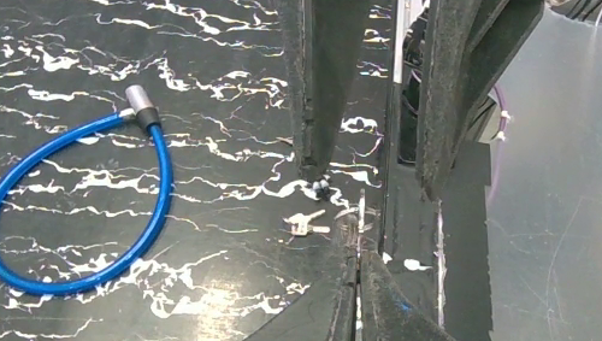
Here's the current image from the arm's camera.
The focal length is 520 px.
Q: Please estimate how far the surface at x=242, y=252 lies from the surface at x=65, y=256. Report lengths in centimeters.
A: 17.2 centimetres
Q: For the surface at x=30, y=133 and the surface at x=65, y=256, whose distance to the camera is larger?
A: The surface at x=30, y=133
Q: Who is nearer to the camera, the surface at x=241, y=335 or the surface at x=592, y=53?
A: The surface at x=241, y=335
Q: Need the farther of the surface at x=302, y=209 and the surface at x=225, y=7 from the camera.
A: The surface at x=225, y=7
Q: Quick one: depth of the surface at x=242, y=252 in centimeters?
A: 54.7 centimetres
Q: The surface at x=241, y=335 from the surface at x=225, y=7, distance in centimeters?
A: 46.9 centimetres
